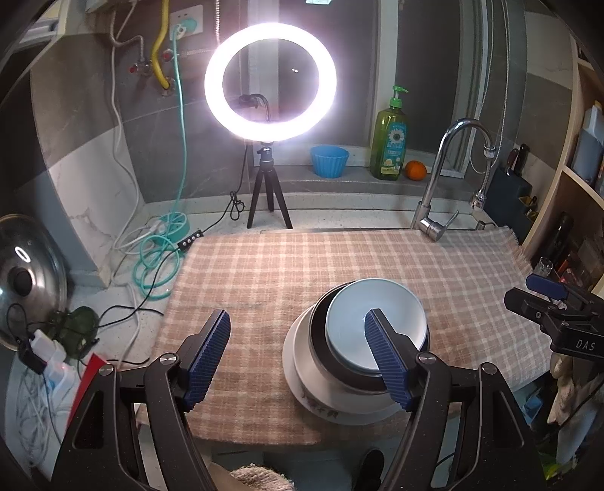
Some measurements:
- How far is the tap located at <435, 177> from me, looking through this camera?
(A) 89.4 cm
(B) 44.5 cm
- (B)
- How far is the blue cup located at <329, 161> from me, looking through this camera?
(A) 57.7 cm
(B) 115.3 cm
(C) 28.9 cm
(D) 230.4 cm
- (A)
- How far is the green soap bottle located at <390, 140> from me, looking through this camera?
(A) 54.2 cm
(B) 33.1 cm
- (A)
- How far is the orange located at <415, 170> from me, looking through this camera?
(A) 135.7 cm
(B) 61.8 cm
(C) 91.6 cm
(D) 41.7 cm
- (B)
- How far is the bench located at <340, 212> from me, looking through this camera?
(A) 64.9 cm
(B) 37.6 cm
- (A)
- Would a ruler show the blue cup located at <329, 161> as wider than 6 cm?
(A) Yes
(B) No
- (A)
